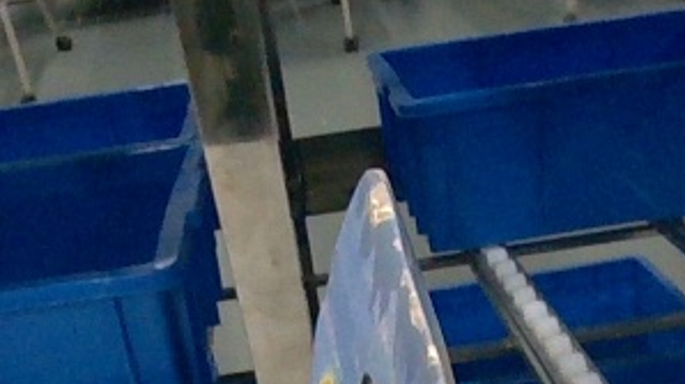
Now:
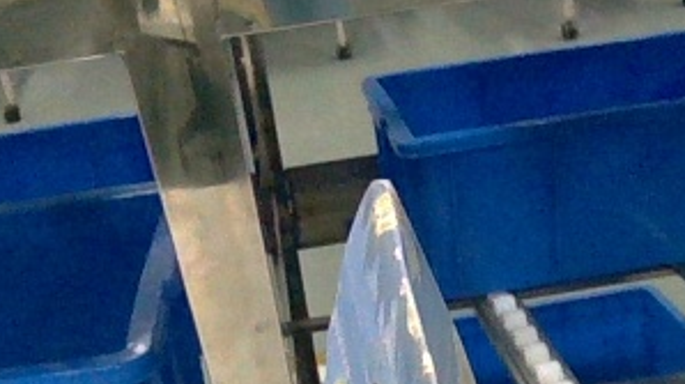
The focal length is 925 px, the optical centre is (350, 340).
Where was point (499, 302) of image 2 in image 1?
[492, 254]
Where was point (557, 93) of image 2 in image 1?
[549, 67]
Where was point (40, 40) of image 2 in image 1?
out of view
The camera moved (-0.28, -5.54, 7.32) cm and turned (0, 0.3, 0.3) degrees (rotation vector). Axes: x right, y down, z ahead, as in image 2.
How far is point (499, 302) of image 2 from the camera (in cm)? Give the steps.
Same point in image 1: (492, 254)
Lens distortion: small
Corrected for the turn = (492, 254) rotated by (0, -0.3, -0.3) degrees = (487, 253)
Parallax in y = 253 - 302 = -49 px
Pixels from centre = 253 - 340 = -87 px
Depth = (focal length × move down - pixels from centre × move ahead) / parallax = (925 × (-5.54) - (-87) × 7.32) / (-49) = (-5124.5 - (-636.84)) / (-49) = -4487.66 / (-49) = 91.6 cm
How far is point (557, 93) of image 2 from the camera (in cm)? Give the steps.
Same point in image 1: (549, 67)
Lens distortion: small
Corrected for the turn = (549, 67) rotated by (0, -0.3, -0.3) degrees = (543, 66)
Parallax in y = 66 - 93 = -27 px
Pixels from centre = 66 - 340 = -274 px
Depth = (focal length × move down - pixels from centre × move ahead) / parallax = (925 × (-5.54) - (-274) × 7.32) / (-27) = (-5124.5 - (-2005.68)) / (-27) = -3118.82 / (-27) = 115.5 cm
